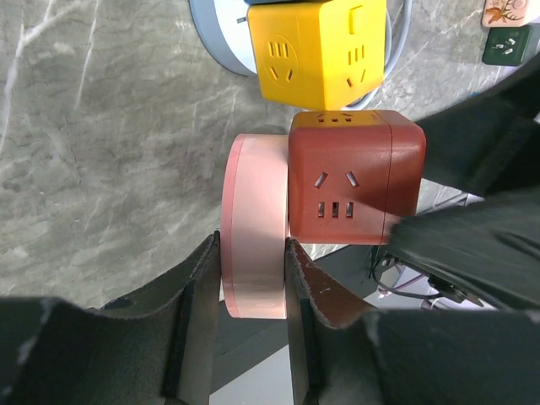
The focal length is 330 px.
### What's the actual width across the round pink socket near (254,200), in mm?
28 millimeters.

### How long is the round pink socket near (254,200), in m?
0.088 meters.

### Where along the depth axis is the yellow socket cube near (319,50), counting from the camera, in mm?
172 millimeters.

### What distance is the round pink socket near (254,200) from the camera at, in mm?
141 millimeters.

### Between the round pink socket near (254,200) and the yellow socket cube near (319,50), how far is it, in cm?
9.1 centimeters.

